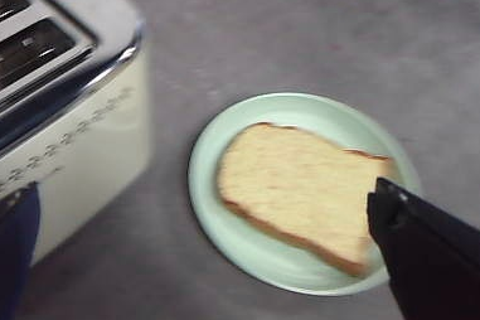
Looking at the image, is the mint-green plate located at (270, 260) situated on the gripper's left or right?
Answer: right
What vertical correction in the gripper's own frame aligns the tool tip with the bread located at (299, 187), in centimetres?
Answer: down 19.3 centimetres
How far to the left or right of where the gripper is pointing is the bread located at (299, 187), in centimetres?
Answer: right 8.3 centimetres
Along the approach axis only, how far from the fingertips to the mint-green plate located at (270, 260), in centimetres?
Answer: 28.5 centimetres
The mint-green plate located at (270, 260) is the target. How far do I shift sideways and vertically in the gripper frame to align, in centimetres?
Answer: right 5.4 centimetres / down 23.6 centimetres
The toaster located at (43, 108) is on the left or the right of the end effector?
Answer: left
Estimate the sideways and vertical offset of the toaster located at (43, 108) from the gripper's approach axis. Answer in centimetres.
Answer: left 10.2 centimetres / down 6.9 centimetres
